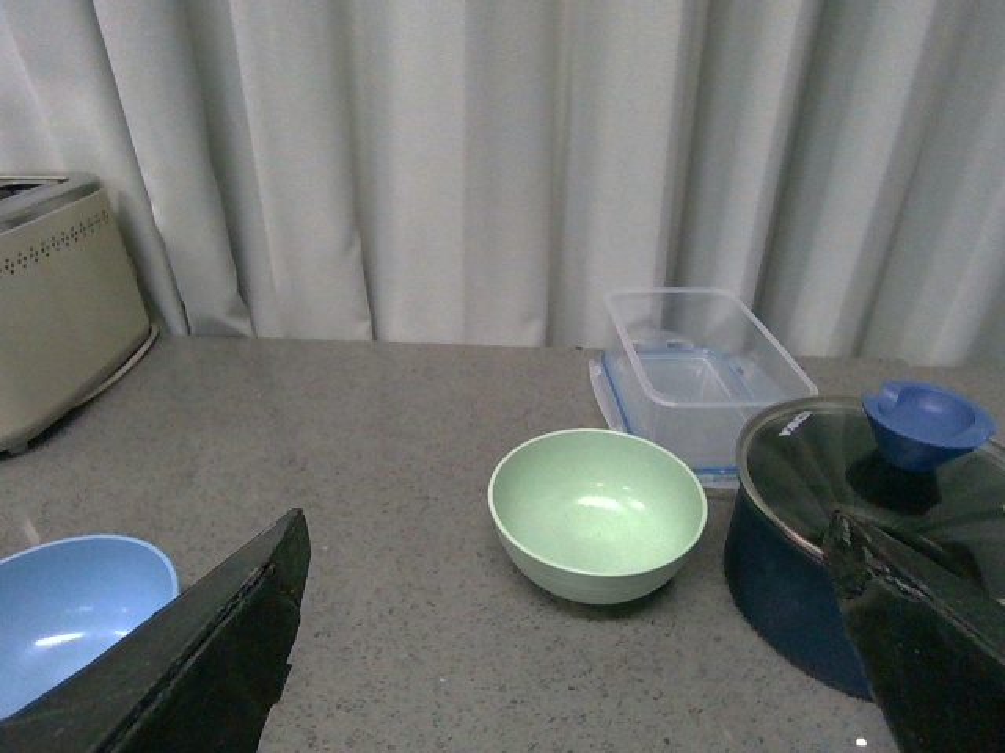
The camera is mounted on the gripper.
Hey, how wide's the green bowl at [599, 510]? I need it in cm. 13.1cm.
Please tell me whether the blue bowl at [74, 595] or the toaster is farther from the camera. The toaster.
